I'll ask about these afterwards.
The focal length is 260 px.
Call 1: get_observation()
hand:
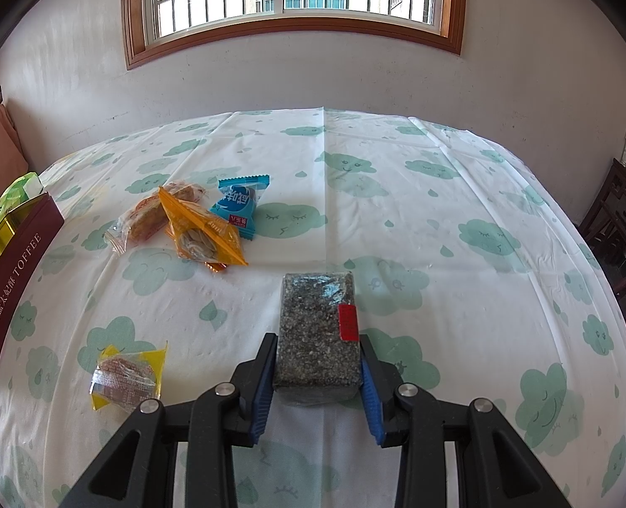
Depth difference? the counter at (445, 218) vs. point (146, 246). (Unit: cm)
2.8cm

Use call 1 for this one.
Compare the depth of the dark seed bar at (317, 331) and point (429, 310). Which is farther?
Point (429, 310)

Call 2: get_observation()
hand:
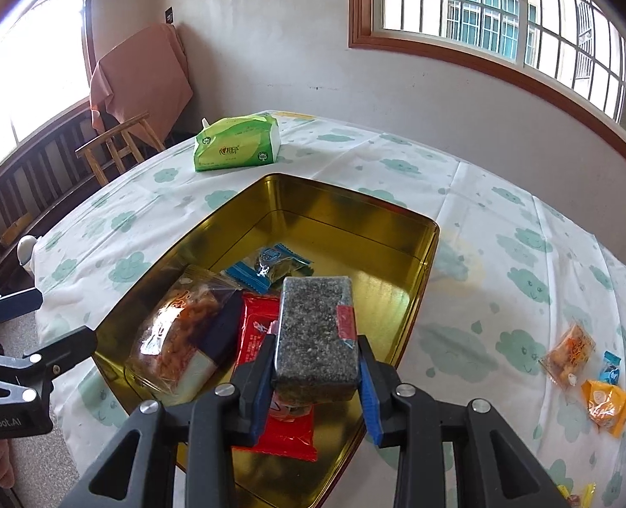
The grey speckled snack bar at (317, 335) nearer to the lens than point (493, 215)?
Yes

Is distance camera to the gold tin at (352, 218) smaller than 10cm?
No

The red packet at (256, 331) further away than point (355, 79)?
No

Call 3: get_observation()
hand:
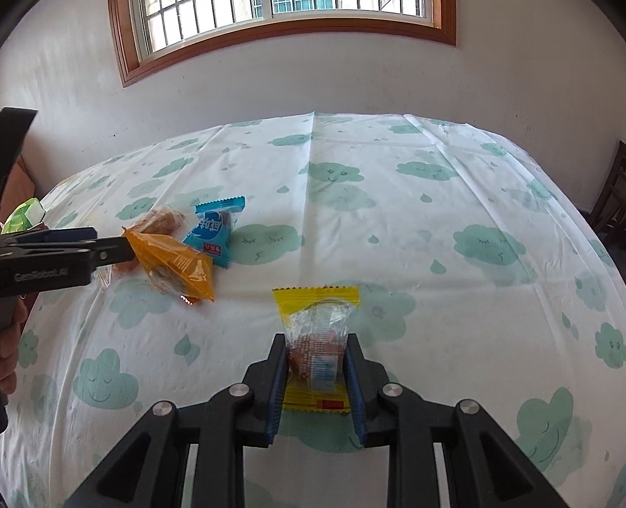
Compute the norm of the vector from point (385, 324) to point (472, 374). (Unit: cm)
5.9cm

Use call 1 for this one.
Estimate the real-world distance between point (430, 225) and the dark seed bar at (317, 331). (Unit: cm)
14.4cm

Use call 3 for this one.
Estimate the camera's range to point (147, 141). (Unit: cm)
107.1cm

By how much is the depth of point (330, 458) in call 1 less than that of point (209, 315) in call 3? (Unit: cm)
6.0cm

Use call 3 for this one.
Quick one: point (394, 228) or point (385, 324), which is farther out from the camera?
Point (394, 228)

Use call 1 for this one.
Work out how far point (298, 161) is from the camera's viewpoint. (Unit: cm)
27.4cm

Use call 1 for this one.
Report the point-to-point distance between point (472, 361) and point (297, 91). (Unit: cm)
113.7cm

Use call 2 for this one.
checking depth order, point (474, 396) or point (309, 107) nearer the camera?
Point (474, 396)

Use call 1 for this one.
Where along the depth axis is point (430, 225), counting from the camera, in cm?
19.9cm

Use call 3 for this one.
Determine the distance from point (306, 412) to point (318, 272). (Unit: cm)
8.7cm

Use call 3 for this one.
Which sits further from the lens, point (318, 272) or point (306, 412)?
Point (318, 272)

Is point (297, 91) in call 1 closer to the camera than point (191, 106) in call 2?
Yes

